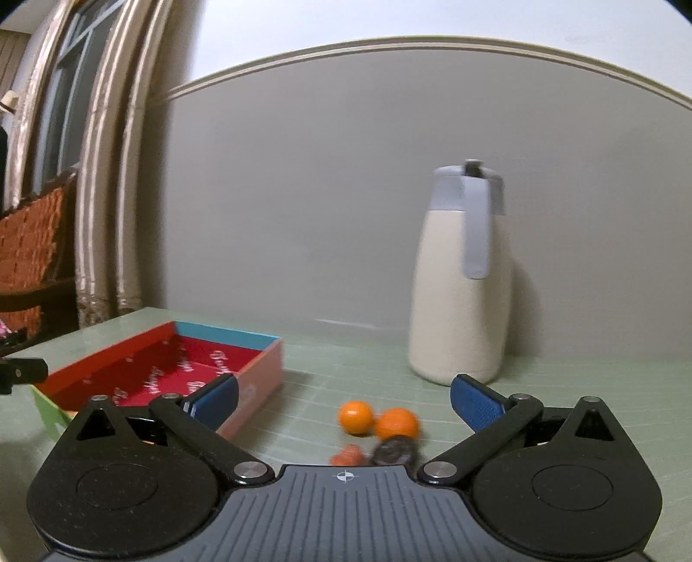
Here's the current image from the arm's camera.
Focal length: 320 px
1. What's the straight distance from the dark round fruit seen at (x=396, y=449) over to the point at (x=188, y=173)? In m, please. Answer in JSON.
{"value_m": 0.690}
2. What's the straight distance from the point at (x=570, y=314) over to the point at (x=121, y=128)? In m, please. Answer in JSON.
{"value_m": 1.026}
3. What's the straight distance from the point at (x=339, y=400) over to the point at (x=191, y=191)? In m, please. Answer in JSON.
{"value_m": 0.563}
